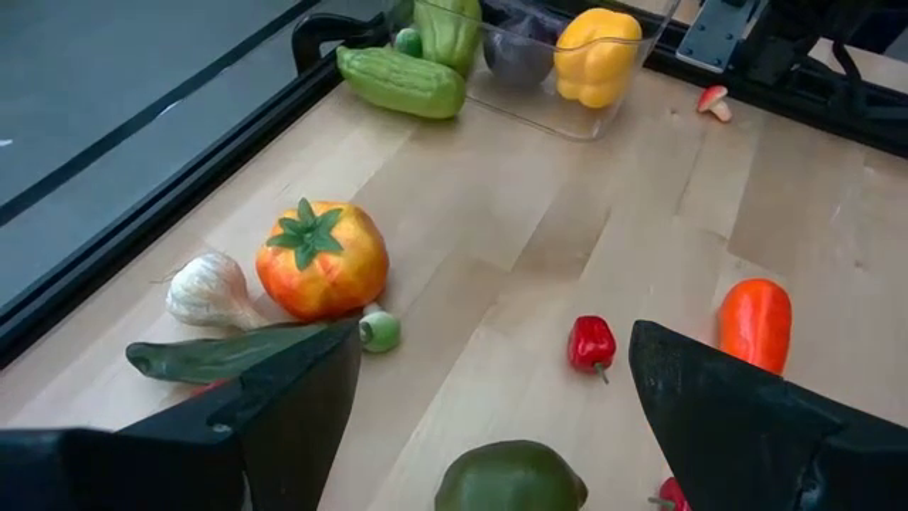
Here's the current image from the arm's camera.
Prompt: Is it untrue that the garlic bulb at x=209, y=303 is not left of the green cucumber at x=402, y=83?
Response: Yes

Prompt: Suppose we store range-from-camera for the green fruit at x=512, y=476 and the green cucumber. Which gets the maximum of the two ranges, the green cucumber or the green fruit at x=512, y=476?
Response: The green cucumber

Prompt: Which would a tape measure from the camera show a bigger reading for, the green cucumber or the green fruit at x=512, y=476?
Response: The green cucumber

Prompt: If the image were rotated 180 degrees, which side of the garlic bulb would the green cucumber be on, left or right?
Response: Left

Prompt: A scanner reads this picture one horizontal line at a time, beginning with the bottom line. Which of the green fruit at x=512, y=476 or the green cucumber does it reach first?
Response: The green fruit

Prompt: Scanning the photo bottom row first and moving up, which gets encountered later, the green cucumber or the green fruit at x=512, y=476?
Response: The green cucumber

